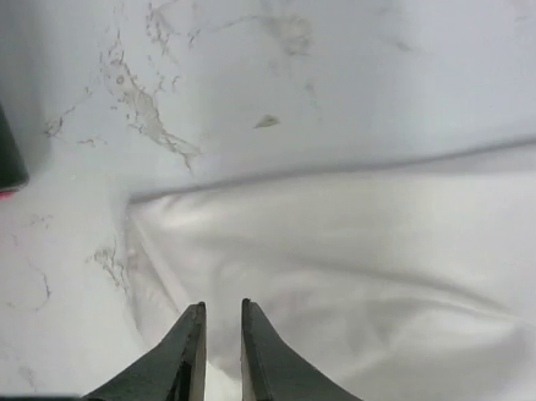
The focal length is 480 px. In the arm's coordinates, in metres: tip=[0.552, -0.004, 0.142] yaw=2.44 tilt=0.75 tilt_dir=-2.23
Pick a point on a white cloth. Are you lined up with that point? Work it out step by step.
White cloth: pixel (442, 281)
Going straight down, the gripper lands at: (231, 261)
Error right in the image ≈ 0.113 m
Error up in the image ≈ -0.012 m
Image right, in the arm's axes = (cos(yaw), sin(yaw)) = (cos(2.44), sin(2.44)) = (-0.764, 0.645)
Image up, in the arm's axes = (-sin(yaw), cos(yaw)) = (-0.645, -0.764)
Move = error right × image right + error up × image up = 0.113 × (-0.764, 0.645) + (-0.012) × (-0.645, -0.764) = (-0.079, 0.082) m
Goal = tip + move = (0.552, -0.004) + (-0.079, 0.082) = (0.473, 0.078) m
Length of the move = √((-0.079)² + 0.082²) = 0.114 m
Lined up (within 0.02 m)? 0.114 ≥ 0.02, so no
